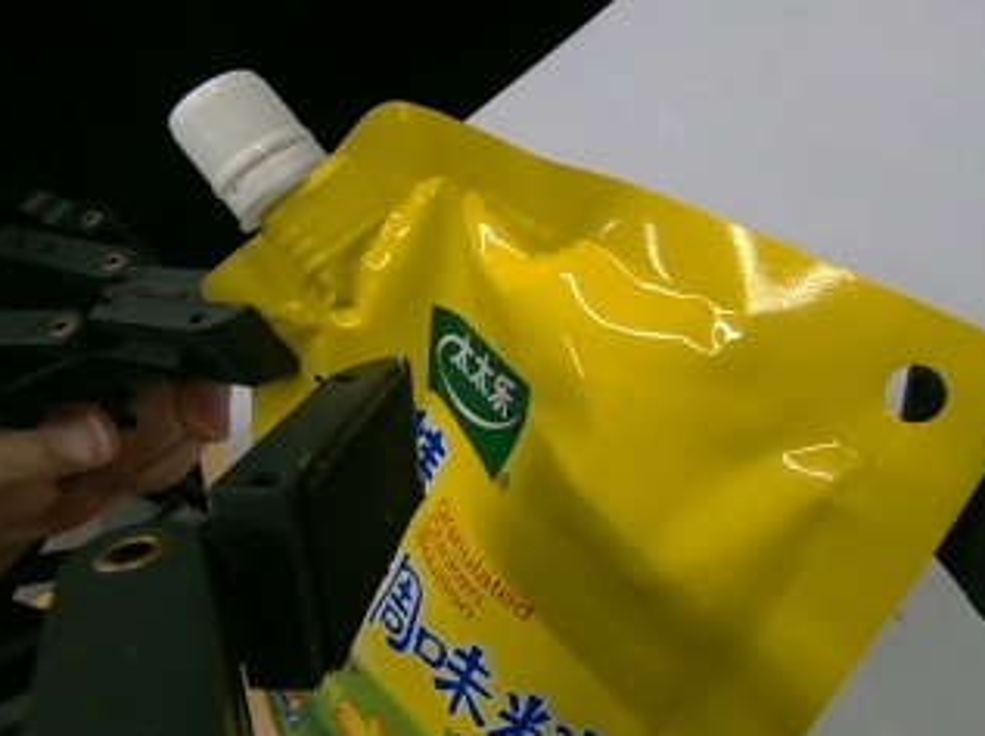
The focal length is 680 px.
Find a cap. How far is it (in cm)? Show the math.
Location: (250, 147)
Edge pixels: (203, 86), (285, 192)
Size in pixels = sqrt((285 - 203)**2 + (192 - 86)**2) = 134 px
True size ~ 2.4 cm
Distance from the camera = focal length * true size / size in pixels = 680 * 2.4 / 134 = 12.2 cm
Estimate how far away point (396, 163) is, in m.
0.127
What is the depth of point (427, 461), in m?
0.130
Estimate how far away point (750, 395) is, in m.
0.095
